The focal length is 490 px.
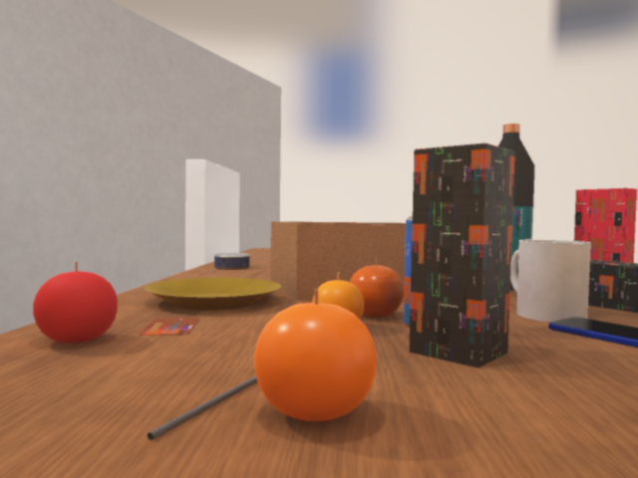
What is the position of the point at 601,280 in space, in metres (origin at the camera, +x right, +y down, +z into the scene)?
(0.428, 0.063, 0.745)

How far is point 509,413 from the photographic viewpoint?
33.6cm

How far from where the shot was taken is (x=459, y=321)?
448 mm

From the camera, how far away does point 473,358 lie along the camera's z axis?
0.440 meters

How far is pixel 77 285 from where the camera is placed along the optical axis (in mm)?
478

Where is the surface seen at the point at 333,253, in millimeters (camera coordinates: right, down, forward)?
(23, 23, 779)

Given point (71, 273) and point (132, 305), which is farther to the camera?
point (132, 305)

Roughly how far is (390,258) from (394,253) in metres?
0.011

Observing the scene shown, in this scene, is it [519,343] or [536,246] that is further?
[536,246]

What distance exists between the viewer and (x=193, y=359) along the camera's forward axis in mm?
448

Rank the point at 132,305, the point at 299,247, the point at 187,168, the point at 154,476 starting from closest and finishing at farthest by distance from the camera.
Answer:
the point at 154,476
the point at 132,305
the point at 299,247
the point at 187,168

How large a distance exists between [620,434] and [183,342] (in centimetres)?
38.6

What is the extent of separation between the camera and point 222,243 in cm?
260.8

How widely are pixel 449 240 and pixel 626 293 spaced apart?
430mm

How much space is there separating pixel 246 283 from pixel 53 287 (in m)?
0.369

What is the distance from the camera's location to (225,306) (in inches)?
26.63

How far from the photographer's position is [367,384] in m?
0.307
